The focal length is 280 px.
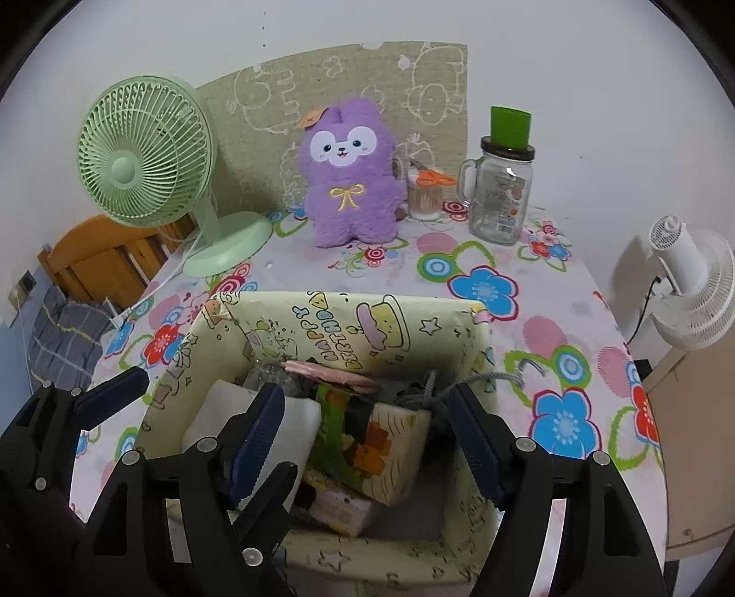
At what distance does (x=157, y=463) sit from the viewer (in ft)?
0.206

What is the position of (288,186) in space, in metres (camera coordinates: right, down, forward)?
(-0.139, -0.230, 0.461)

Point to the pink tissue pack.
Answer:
(326, 372)

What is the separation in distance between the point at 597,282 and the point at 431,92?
1.923 ft

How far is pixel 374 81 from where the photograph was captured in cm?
31.5

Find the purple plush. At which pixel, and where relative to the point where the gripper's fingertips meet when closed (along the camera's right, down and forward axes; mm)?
(352, 174), offset (-18, -213, 198)

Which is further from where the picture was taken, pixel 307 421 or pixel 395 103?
pixel 395 103

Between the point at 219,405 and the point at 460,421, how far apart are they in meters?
0.142

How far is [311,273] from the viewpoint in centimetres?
35.2

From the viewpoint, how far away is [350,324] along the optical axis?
18.7cm

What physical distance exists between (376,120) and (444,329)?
322 mm

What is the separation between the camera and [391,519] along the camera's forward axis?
15.7 cm

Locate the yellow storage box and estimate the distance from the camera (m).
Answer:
(348,321), 0.186 m

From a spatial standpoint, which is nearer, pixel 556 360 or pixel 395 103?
pixel 556 360

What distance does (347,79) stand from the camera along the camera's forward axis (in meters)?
0.314

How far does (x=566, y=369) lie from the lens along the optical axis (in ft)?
0.720

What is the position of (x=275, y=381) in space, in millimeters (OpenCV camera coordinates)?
(-64, 48, 191)

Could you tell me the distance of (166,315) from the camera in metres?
0.334

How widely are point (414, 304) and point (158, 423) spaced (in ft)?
0.581

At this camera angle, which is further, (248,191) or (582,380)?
(248,191)
